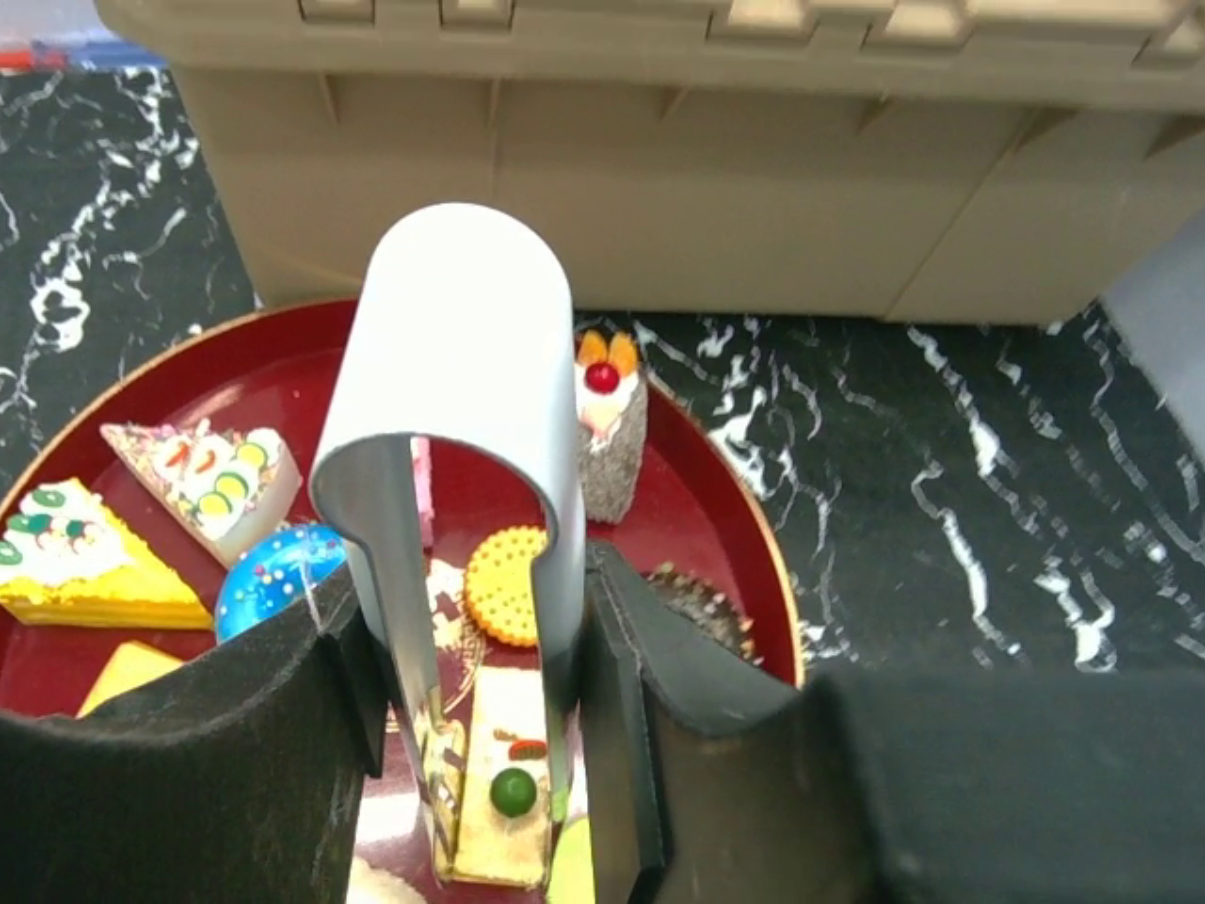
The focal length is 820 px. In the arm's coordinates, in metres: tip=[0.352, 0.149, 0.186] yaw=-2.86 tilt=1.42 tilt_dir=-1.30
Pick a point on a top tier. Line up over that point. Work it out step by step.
Top tier: at (1128, 55)
Where the gripper would land: (477, 732)
Gap right in the image ≈ 0.199 m
Gap up in the image ≈ 0.174 m
Image right, in the arm's axes = (cos(yaw), sin(yaw)) = (cos(-2.86), sin(-2.86)) = (-0.961, -0.278)
Image up, in the arm's axes = (-sin(yaw), cos(yaw)) = (0.278, -0.961)
Move = gap right * image right + gap up * image up = 0.199 * (-0.961, -0.278) + 0.174 * (0.278, -0.961) = (-0.143, -0.223) m
New position = tip + move = (0.352, 0.149) + (-0.143, -0.223) = (0.209, -0.074) m
Distance to move = sqrt((-0.143)^2 + (-0.223)^2) = 0.265 m
Lined up to begin with (within 0.02 m)? 0.265 >= 0.02, so no
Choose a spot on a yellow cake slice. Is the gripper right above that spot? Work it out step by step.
Yellow cake slice: at (76, 573)
Where the gripper would land: (477, 732)
Gap right in the image ≈ -0.137 m
Gap up in the image ≈ 0.051 m
Image right, in the arm's axes = (cos(yaw), sin(yaw)) = (cos(-2.86), sin(-2.86)) = (-0.961, -0.278)
Image up, in the arm's axes = (-sin(yaw), cos(yaw)) = (0.278, -0.961)
Move = gap right * image right + gap up * image up = -0.137 * (-0.961, -0.278) + 0.051 * (0.278, -0.961) = (0.146, -0.011) m
New position = tip + move = (0.352, 0.149) + (0.146, -0.011) = (0.498, 0.138) m
Distance to move = sqrt(0.146^2 + (-0.011)^2) = 0.146 m
Lined up (within 0.02 m)? 0.146 >= 0.02, so no
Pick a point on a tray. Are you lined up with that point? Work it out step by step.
Tray: at (253, 375)
Where the gripper would land: (477, 732)
Gap right in the image ≈ -0.101 m
Gap up in the image ≈ 0.159 m
Image right, in the arm's axes = (cos(yaw), sin(yaw)) = (cos(-2.86), sin(-2.86)) = (-0.961, -0.278)
Image up, in the arm's axes = (-sin(yaw), cos(yaw)) = (0.278, -0.961)
Move = gap right * image right + gap up * image up = -0.101 * (-0.961, -0.278) + 0.159 * (0.278, -0.961) = (0.141, -0.125) m
New position = tip + move = (0.352, 0.149) + (0.141, -0.125) = (0.493, 0.024) m
Distance to move = sqrt(0.141^2 + (-0.125)^2) = 0.188 m
Lined up (within 0.02 m)? 0.188 >= 0.02, so no
